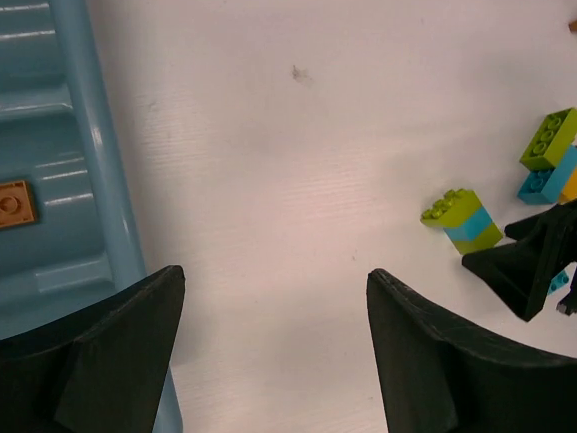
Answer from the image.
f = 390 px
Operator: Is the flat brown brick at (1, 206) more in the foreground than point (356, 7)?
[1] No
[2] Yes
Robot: 2
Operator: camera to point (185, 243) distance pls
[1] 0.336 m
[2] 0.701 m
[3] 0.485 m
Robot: 1
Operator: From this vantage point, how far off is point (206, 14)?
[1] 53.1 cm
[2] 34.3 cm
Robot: 2
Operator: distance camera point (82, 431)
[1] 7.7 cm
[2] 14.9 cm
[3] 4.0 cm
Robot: 1
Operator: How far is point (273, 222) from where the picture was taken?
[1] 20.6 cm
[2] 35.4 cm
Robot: 2
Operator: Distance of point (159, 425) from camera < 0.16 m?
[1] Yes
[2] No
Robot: 2
